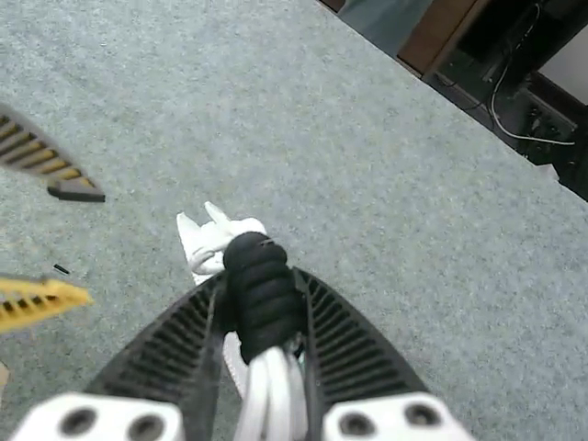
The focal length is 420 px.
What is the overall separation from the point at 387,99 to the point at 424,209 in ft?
0.46

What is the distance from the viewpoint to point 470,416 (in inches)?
13.89

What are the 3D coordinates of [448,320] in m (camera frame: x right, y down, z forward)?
(0.146, 0.095, 0.384)

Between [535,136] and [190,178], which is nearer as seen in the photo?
[190,178]

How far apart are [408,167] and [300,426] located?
37.8cm

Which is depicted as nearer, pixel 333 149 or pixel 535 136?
pixel 333 149

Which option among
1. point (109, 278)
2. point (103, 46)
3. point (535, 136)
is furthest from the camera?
point (535, 136)

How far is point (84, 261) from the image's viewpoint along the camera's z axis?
1.124 feet

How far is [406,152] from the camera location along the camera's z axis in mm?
453

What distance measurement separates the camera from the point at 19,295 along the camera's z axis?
13.3 centimetres

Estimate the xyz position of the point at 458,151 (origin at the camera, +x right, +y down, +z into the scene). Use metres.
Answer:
(0.190, -0.073, 0.468)

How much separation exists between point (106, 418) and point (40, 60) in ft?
1.45

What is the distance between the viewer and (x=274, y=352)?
4.38 inches

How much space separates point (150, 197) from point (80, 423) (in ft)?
1.05

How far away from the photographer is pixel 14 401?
11.63 inches

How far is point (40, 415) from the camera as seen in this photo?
0.07m

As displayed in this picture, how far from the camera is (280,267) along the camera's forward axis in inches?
4.90
